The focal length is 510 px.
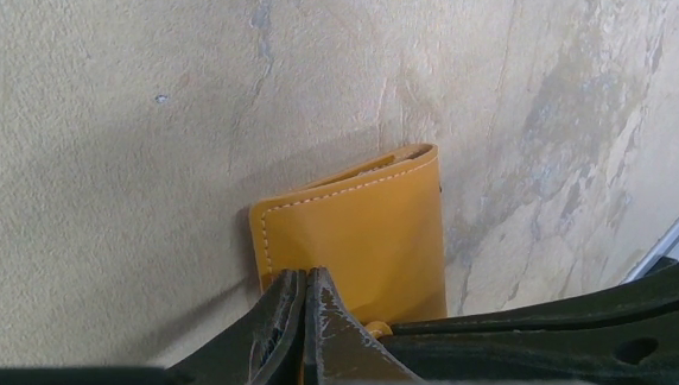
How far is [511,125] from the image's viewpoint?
0.750 ft

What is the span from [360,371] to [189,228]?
0.081 m

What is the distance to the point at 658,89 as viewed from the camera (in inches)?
12.73

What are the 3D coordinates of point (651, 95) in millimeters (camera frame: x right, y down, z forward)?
(195, -60, 319)

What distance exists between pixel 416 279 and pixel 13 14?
13.9 cm

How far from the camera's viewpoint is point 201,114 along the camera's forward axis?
0.449 feet

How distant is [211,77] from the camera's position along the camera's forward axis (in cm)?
13.7

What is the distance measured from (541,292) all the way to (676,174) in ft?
0.592

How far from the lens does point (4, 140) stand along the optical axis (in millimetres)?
109

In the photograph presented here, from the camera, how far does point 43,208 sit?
117 mm

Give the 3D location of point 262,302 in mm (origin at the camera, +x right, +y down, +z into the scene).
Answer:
(-17, 24, 113)

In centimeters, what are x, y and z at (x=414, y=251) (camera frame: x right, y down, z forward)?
(2.6, 2.0, 17.7)

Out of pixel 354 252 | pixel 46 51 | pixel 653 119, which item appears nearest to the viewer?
pixel 46 51

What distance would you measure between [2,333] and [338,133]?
107mm

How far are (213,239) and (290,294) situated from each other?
0.040 m

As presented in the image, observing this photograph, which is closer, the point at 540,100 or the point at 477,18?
the point at 477,18

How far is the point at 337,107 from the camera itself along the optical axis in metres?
0.166

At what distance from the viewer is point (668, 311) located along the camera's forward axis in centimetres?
12.2

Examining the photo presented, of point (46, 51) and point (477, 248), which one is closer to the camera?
point (46, 51)

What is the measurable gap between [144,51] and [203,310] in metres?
0.074

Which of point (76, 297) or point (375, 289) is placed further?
point (375, 289)

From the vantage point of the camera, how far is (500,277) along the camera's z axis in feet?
0.824

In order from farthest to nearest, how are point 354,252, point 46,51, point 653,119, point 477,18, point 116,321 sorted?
point 653,119
point 477,18
point 354,252
point 116,321
point 46,51
